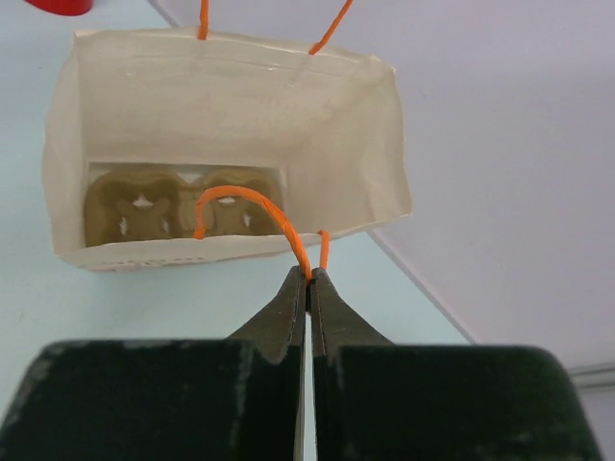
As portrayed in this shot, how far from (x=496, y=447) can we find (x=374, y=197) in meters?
0.272

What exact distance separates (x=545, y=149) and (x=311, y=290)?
49.7cm

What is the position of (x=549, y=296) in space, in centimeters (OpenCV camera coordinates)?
(38.2, 10.2, 59.8)

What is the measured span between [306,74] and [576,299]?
55.6 cm

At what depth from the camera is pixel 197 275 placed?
46.7 centimetres

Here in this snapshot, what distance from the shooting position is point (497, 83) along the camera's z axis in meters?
0.474

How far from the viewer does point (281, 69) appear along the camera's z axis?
0.904 feet

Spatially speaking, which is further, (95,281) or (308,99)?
(95,281)

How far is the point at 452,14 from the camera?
1.501ft

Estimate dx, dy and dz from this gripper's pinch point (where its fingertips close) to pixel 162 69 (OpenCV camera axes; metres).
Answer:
(-0.105, -0.133, 0.116)

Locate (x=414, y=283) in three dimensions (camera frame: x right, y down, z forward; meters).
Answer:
(0.187, 0.092, 0.682)

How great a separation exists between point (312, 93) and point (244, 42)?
0.080m

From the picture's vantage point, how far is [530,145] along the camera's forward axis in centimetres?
49.4

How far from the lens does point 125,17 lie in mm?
589

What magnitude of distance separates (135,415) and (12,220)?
1.521 ft

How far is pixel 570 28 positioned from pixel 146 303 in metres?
0.564

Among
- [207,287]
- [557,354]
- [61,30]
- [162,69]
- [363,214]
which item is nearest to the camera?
[162,69]

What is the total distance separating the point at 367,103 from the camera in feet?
0.986

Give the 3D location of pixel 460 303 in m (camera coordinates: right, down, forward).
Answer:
(0.276, 0.130, 0.693)

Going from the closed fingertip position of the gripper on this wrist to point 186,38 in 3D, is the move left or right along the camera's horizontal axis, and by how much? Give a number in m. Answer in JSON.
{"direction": "left", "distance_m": 0.080}

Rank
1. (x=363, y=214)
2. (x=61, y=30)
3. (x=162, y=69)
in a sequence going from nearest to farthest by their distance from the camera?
(x=162, y=69)
(x=363, y=214)
(x=61, y=30)

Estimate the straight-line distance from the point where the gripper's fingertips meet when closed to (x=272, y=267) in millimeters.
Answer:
387

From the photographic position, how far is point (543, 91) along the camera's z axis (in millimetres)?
455

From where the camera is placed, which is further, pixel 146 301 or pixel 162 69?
pixel 146 301

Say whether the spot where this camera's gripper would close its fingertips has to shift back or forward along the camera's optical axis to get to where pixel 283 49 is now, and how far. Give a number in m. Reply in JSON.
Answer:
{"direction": "forward", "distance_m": 0.105}

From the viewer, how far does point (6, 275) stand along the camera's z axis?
1.193 feet

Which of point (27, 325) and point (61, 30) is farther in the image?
point (61, 30)
